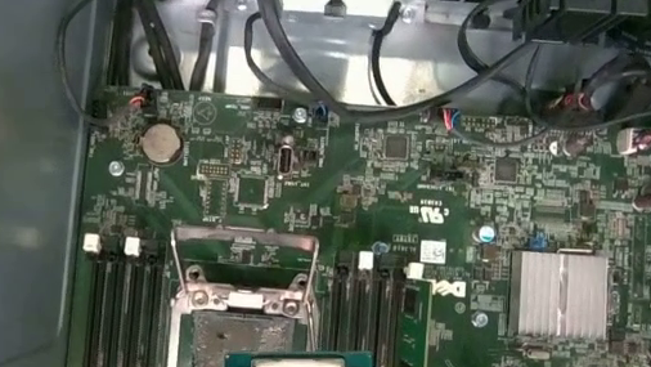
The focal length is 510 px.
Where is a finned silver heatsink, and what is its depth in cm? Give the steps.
Pixel: (559, 300)
Edge pixels: (511, 292), (606, 298)
Size in pixels = √((606 - 511)² + (298 - 292)²) = 95 px
Actual size ≈ 4.6 cm
Distance from the camera = focal length · actual size / size in pixels = 510 · 4.6 / 95 = 24.7 cm
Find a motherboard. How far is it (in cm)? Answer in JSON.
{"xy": [261, 224], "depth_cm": 26.6}
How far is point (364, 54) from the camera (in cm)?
28.4
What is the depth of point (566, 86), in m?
0.262
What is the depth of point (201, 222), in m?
0.266
